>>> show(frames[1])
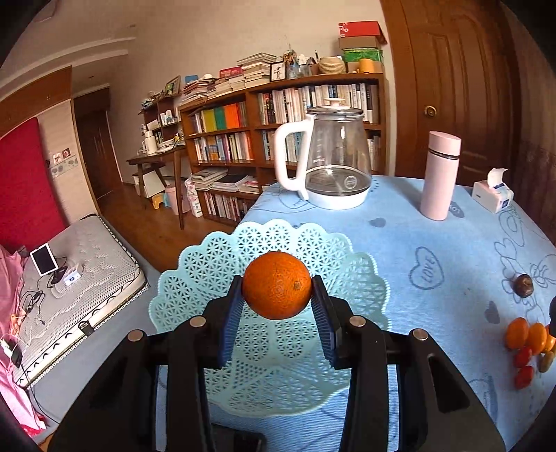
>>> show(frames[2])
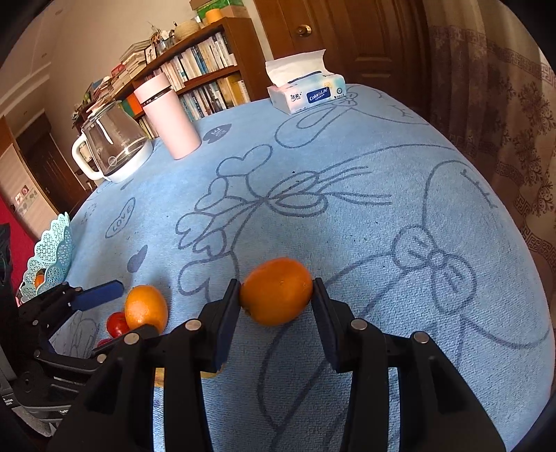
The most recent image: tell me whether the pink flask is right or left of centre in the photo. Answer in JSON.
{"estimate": "left"}

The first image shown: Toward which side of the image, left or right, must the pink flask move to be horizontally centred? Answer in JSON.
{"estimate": "left"}

